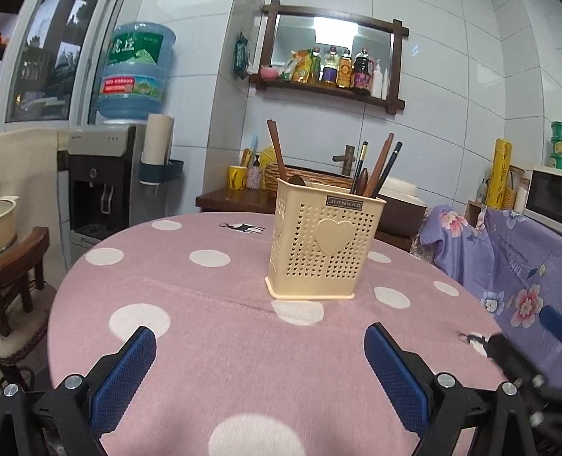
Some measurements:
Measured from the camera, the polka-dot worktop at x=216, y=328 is 10.3in away.
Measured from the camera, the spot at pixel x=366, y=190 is 14.9in away.
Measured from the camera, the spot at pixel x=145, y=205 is 33.4in away.
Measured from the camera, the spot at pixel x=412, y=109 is 44.0in away.
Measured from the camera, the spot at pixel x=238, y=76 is 40.1in away.
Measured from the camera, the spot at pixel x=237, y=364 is 8.5in away.
